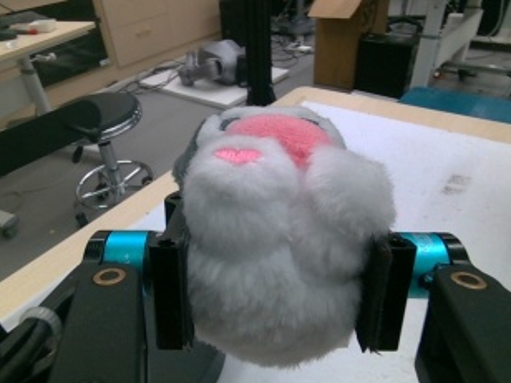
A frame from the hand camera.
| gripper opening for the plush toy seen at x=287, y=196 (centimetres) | 4.5 |
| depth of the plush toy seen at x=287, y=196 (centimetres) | 7.6 |
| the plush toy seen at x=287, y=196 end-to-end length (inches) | 2.6 |
